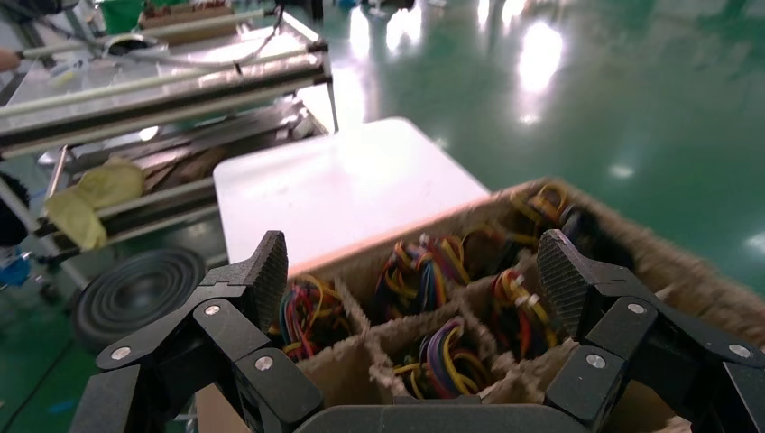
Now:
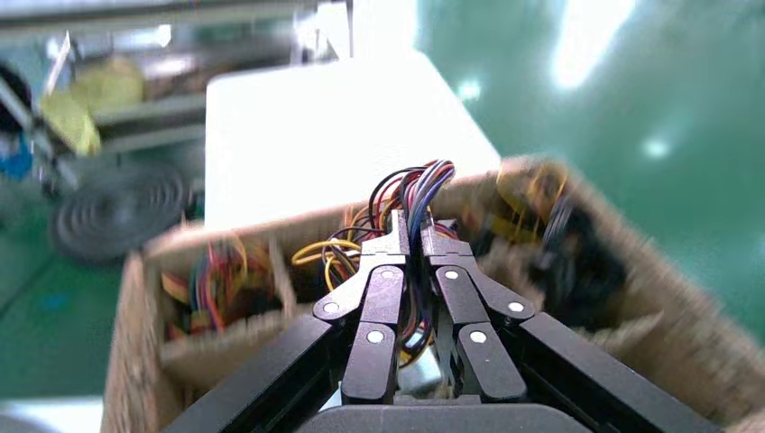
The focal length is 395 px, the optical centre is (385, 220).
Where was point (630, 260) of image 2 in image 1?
[634, 243]
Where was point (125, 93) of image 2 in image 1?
[126, 187]
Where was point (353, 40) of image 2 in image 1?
[336, 116]
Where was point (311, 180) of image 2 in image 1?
[327, 237]
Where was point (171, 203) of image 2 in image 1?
[188, 281]
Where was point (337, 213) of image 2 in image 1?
[386, 243]
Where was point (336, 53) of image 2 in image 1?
[320, 129]
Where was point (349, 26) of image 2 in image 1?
[332, 104]
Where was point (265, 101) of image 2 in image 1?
[269, 174]
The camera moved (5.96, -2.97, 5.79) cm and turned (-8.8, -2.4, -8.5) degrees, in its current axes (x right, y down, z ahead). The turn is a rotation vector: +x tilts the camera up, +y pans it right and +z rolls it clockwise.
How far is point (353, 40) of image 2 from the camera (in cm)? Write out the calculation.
Match in image 1: (336, 116)
Lens distortion: small
With the camera's turn undone = (336, 116) rotated by (8.8, 2.4, 8.5) degrees = (372, 43)
Shift in x = 372 - 353 = 19 px
Pixels from centre = 372 - 385 = -13 px
Depth = (focal length * move right - pixels from centre * move ahead) / shift = (395 * 5.96 - (-13) * 5.79) / 19 = (2354.2 - (-75.27)) / 19 = 2429.47 / 19 = 127.9 cm
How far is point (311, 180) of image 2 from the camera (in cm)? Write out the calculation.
Match in image 1: (327, 237)
Lens distortion: small
With the camera's turn undone = (327, 237) rotated by (8.8, 2.4, 8.5) degrees = (346, 169)
Shift in x = 346 - 311 = 35 px
Pixels from centre = 346 - 385 = -39 px
Depth = (focal length * move right - pixels from centre * move ahead) / shift = (395 * 5.96 - (-39) * 5.79) / 35 = (2354.2 - (-225.81)) / 35 = 2580.01 / 35 = 73.7 cm
